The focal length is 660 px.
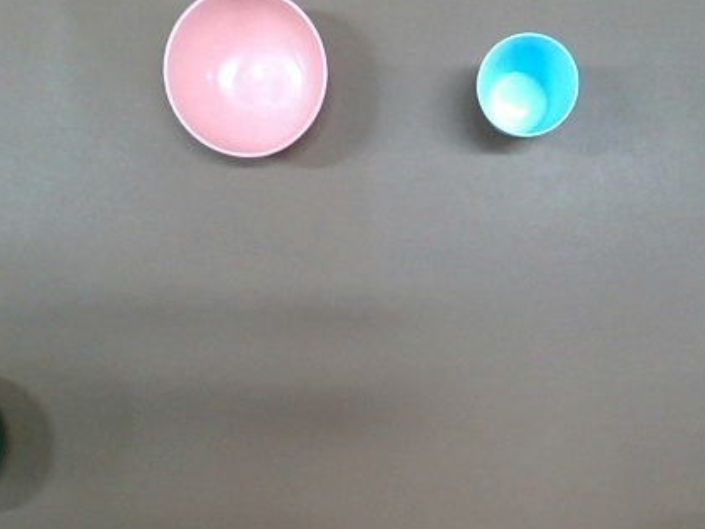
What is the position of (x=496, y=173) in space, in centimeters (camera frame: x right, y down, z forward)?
(12.9, -8.1, 58.1)

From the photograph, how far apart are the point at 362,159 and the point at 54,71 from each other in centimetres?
29.1

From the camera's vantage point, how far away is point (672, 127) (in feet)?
1.821

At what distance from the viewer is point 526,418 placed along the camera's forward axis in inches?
23.23

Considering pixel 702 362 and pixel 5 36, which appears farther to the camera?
pixel 5 36

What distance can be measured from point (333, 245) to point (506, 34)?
0.239 m

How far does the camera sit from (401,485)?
613 millimetres

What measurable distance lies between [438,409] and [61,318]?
37.0 cm

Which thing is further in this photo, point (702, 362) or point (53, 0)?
point (53, 0)

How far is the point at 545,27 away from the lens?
0.567 m

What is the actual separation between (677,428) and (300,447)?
35.6 centimetres

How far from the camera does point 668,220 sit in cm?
56.0

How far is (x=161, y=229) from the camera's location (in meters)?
0.630

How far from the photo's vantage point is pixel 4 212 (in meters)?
0.653

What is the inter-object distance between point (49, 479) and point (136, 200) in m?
0.294

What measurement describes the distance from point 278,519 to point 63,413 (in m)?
0.234

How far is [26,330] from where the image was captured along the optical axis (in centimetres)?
65.8

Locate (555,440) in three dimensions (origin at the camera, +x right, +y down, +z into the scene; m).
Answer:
(0.190, 0.165, 0.587)

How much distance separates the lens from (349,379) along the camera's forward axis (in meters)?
0.613

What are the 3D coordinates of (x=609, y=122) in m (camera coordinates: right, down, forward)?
(0.226, -0.124, 0.563)
